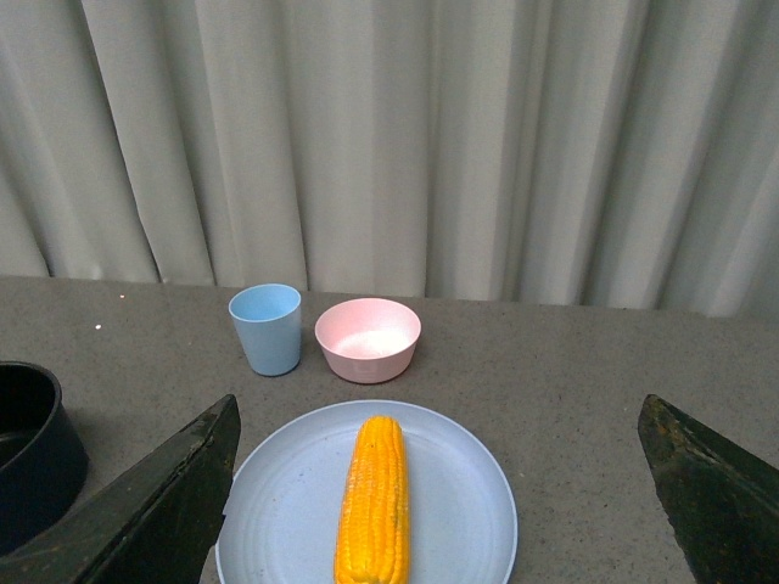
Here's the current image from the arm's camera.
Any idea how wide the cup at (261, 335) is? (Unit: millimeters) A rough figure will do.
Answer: 68 millimetres
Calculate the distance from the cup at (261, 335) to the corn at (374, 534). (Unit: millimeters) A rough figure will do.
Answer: 256 millimetres
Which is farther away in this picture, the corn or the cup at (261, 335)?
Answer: the cup
